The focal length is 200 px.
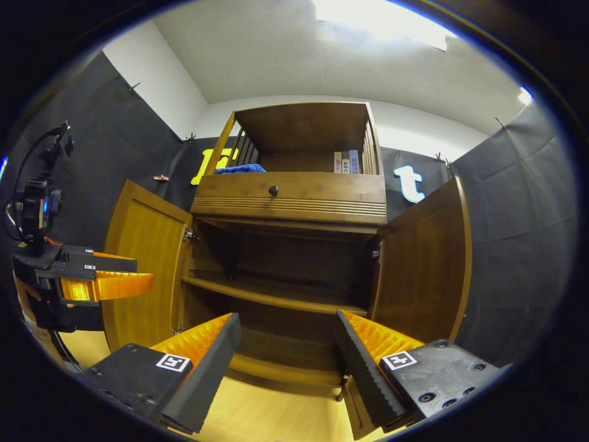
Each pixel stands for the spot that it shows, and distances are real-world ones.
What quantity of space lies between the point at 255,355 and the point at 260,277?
0.376 m

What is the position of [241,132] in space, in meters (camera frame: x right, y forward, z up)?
(-0.260, 0.866, 0.502)

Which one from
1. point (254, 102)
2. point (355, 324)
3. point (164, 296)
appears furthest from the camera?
point (254, 102)

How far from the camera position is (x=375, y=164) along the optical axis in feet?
1.924

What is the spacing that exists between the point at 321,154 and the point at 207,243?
2.405 feet

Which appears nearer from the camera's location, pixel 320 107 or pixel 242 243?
pixel 320 107

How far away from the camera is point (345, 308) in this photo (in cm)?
44.6

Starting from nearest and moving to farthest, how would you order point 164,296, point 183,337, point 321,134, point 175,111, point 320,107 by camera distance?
point 183,337, point 164,296, point 320,107, point 321,134, point 175,111

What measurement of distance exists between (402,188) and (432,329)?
104.1 centimetres

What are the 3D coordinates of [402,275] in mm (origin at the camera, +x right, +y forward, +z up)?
(185, 285, -103)

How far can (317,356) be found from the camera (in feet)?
1.888

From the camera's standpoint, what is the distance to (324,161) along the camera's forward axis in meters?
0.943

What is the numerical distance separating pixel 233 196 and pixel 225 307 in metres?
0.553

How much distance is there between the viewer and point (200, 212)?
0.555 meters

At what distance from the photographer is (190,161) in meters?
1.156

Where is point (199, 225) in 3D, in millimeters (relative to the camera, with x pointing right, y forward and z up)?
(-318, 600, -16)

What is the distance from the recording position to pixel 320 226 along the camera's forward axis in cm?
47.8

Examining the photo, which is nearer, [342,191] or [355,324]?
[355,324]

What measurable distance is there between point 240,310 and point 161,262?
1.604ft

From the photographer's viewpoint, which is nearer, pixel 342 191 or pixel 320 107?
pixel 342 191

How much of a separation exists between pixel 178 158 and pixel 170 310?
1.193m

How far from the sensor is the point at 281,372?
430mm

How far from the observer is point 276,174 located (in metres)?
0.544
